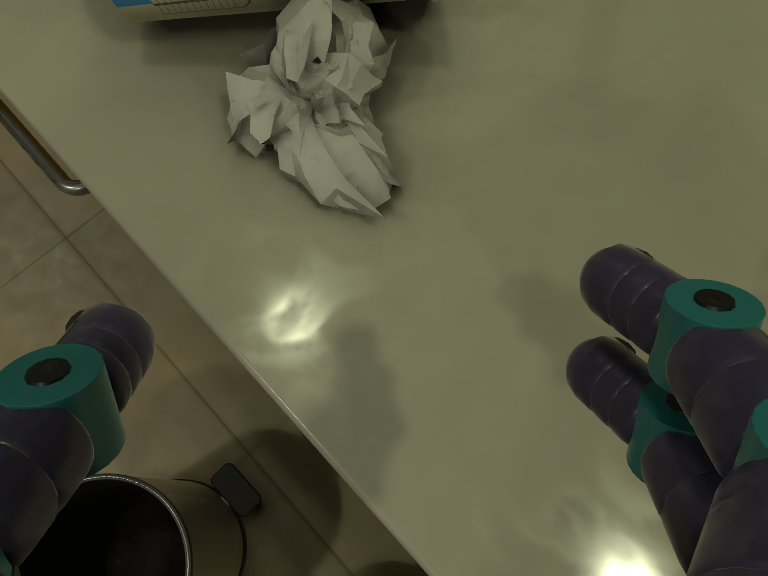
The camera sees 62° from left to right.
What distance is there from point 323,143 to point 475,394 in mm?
113

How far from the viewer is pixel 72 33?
0.946 feet

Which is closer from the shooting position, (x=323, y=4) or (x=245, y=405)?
(x=323, y=4)

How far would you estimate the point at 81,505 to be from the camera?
0.963 metres

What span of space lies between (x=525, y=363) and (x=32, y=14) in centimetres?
26.7

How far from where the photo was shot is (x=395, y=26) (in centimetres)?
28.9

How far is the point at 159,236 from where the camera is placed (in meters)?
0.258

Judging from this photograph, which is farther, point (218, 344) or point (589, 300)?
point (218, 344)

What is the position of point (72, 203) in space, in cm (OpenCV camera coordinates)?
(-66.1, -17.9, 136.3)

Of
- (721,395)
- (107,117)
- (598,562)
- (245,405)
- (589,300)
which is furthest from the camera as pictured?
(245,405)

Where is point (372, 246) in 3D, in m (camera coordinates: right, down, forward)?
(-0.005, -0.017, 0.256)

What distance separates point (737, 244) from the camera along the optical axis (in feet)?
0.839

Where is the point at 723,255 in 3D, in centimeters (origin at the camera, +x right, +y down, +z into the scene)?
(13.4, -1.3, 25.4)

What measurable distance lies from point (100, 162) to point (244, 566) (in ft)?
3.384

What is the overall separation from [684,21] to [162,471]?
3.780ft

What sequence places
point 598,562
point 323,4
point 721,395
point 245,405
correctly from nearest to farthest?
1. point 721,395
2. point 598,562
3. point 323,4
4. point 245,405

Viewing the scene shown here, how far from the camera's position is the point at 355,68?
0.246m

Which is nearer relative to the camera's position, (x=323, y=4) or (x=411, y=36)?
(x=323, y=4)

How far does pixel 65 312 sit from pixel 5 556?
1347mm

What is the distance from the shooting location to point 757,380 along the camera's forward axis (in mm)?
77

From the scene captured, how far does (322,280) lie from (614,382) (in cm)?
15.6

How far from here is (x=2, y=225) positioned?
1.348 metres

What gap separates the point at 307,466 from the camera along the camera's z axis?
119.5 cm
